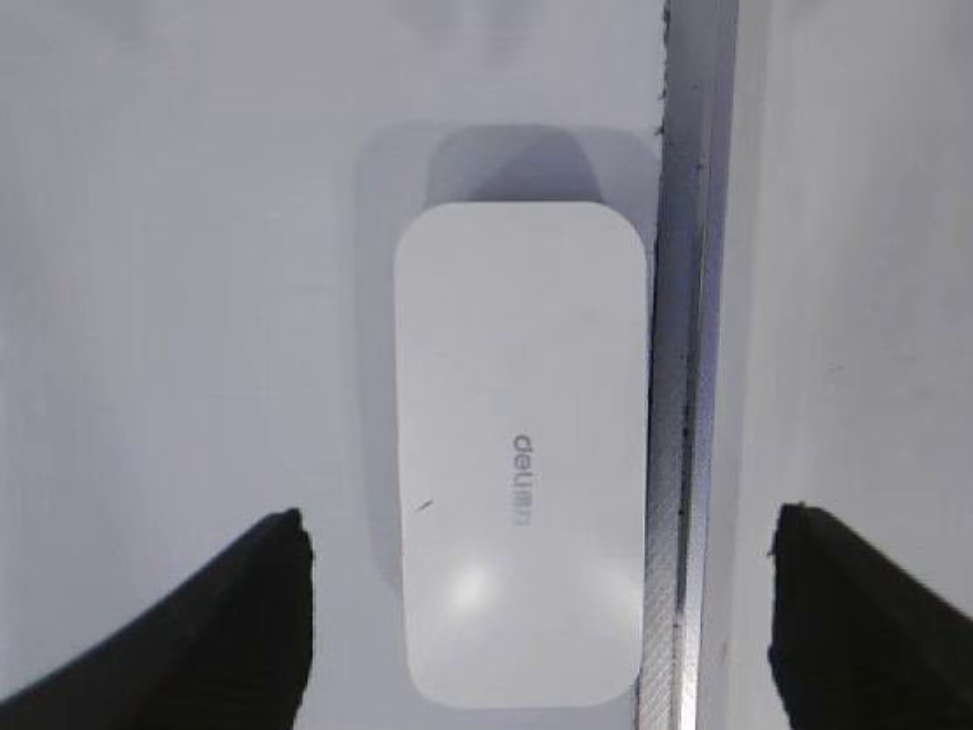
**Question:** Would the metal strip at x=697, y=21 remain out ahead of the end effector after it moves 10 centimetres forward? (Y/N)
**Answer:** Y.

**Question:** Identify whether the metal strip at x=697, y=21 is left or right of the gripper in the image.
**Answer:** From what I can see, right.

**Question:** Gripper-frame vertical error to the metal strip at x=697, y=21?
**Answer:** Move 6.6 centimetres up.

